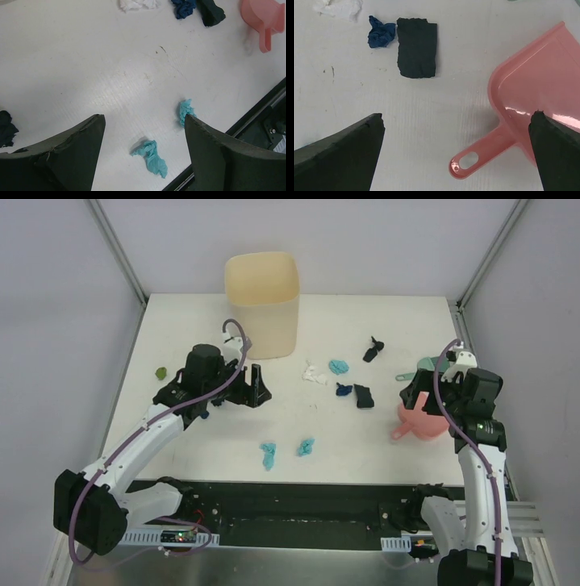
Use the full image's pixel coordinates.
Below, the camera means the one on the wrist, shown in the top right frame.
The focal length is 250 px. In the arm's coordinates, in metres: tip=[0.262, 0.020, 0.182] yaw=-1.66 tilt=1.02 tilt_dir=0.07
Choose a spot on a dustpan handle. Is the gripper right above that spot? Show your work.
Dustpan handle: at (482, 152)
Spot straight below the gripper: (493, 117)
Offset right in the picture ≈ -0.009 m
Offset up in the picture ≈ -0.038 m
Picture right, in the arm's axes = (cos(yaw), sin(yaw)) = (cos(-1.66), sin(-1.66)) = (-0.089, -0.996)
Picture up, in the arm's axes = (-sin(yaw), cos(yaw)) = (0.996, -0.089)
Move = offset right × picture right + offset up × picture up = -0.009 × (-0.089, -0.996) + (-0.038) × (0.996, -0.089) = (-0.037, 0.012) m
Goal = tip + move = (0.262, 0.020) + (-0.037, 0.012) = (0.225, 0.032) m
Distance to move = √((-0.037)² + 0.012²) = 0.039 m
Lined up (within 0.02 m)? 0.039 ≥ 0.02, so no
